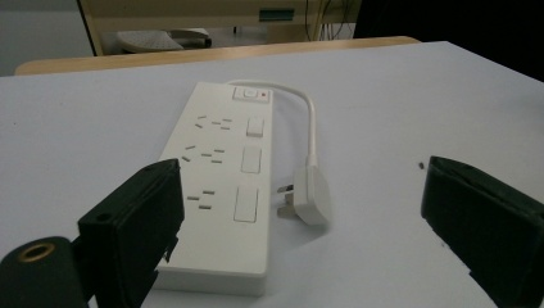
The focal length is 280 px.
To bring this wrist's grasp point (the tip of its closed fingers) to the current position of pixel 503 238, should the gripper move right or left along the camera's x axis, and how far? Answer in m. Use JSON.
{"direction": "right", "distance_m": 0.045}

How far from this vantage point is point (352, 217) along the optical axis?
221 millimetres

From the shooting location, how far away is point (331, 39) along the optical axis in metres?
1.779

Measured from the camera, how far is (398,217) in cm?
22.6

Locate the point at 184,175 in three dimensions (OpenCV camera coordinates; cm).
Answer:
(-6.4, 1.5, 20.2)

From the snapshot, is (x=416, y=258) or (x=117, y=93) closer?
(x=416, y=258)

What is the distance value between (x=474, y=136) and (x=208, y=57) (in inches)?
15.87

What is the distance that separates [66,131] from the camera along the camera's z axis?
0.852 ft

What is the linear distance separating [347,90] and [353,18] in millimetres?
1615

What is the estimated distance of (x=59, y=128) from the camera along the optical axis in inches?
10.31

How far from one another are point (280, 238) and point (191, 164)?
8.5 cm

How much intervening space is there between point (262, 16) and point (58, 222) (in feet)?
5.026

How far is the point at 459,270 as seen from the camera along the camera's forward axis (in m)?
0.195

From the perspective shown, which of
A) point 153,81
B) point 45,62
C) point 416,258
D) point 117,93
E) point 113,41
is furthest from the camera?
point 113,41

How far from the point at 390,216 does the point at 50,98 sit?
360mm

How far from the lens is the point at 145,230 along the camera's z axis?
0.230ft

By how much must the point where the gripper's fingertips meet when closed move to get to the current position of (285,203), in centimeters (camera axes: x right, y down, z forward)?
(0.1, 3.1, 10.7)

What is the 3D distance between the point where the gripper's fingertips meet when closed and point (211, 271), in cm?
8.1

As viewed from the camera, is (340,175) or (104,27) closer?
(340,175)

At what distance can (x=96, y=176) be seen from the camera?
22.4 centimetres

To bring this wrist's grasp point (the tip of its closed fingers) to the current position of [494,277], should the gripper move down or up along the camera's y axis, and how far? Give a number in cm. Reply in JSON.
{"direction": "down", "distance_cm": 2.3}

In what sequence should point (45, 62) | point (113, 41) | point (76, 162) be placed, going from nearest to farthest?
point (76, 162)
point (45, 62)
point (113, 41)

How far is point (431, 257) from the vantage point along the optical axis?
201 millimetres

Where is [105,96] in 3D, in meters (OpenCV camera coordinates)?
(-0.187, -0.064, 0.310)

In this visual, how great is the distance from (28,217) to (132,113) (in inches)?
5.31

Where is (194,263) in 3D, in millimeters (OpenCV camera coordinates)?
(-43, 61, 154)

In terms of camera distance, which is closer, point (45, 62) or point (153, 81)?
point (153, 81)
